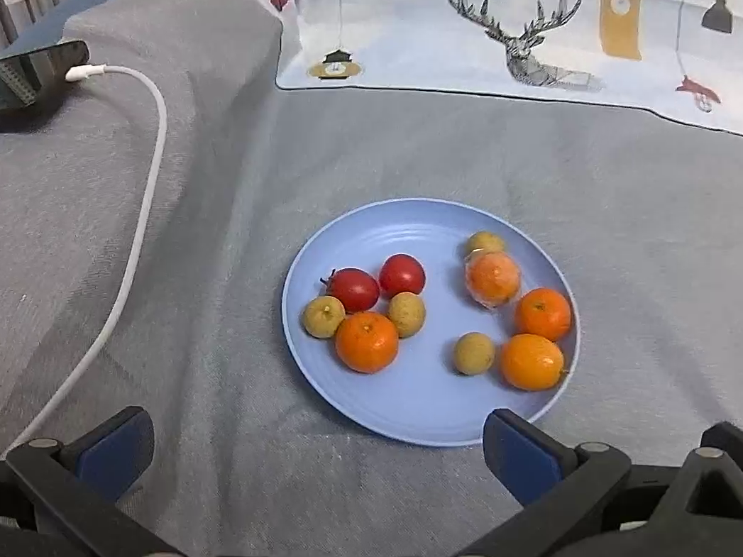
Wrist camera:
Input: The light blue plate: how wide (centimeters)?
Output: Approximately 20 cm
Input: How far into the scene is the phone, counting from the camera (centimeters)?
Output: Approximately 24 cm
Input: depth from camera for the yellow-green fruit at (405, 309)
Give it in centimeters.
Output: Approximately 33 cm
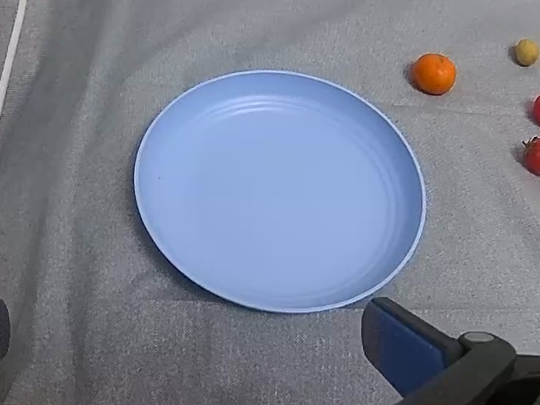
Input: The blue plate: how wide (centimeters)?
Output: Approximately 20 cm
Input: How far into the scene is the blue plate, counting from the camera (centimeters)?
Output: Approximately 37 cm
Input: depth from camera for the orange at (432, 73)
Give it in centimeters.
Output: Approximately 43 cm
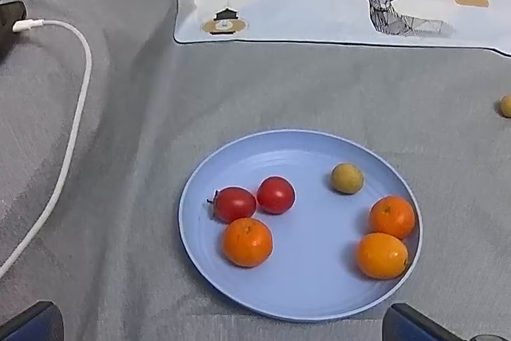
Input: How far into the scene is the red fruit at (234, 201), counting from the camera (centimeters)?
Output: Approximately 40 cm
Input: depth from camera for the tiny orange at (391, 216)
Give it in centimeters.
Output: Approximately 37 cm
